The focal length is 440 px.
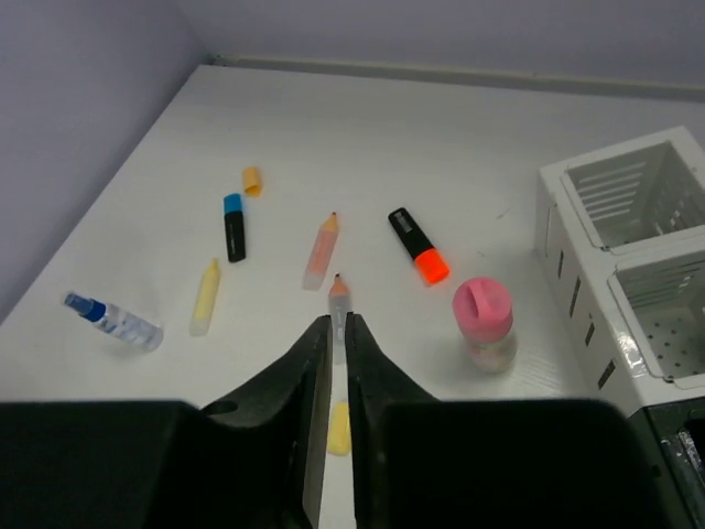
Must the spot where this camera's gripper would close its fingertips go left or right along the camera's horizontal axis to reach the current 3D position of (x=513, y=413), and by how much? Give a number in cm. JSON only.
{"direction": "right", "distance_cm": 1.8}

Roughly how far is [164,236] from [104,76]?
1.024ft

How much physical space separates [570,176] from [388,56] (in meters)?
0.427

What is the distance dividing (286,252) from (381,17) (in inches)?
14.15

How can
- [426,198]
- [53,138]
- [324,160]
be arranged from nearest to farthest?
[426,198] < [324,160] < [53,138]

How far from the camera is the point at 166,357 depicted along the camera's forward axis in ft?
1.727

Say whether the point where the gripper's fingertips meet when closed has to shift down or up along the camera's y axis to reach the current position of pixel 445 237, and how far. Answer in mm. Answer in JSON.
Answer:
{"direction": "up", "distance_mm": 53}

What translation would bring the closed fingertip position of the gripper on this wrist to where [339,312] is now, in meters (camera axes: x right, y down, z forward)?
(-0.011, 0.029, 0.324)

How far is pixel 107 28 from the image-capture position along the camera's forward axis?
69.3 centimetres

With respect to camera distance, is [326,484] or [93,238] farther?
[93,238]

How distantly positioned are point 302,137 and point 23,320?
49.6cm

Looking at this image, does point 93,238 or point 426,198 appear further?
point 93,238

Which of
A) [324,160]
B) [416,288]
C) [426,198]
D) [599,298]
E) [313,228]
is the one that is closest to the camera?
[599,298]

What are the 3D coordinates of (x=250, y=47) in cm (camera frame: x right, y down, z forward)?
(-19.1, -40.2, 79.2)

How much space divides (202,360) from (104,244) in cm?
29.8

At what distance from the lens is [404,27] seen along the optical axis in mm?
602

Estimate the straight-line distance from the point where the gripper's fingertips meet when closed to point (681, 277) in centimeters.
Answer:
27.3

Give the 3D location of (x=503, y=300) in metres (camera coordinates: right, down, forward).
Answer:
(0.104, 0.023, 0.304)

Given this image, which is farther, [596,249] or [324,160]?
[324,160]

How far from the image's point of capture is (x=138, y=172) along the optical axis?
2.379 feet

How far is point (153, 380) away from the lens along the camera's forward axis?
1.695ft

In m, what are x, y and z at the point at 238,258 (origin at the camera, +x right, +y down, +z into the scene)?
(-0.149, -0.012, 0.558)

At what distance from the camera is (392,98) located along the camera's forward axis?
618 mm

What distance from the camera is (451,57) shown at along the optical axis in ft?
2.004

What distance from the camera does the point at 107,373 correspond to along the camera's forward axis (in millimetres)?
544

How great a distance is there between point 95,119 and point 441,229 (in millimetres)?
612

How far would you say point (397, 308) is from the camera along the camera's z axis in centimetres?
46.3
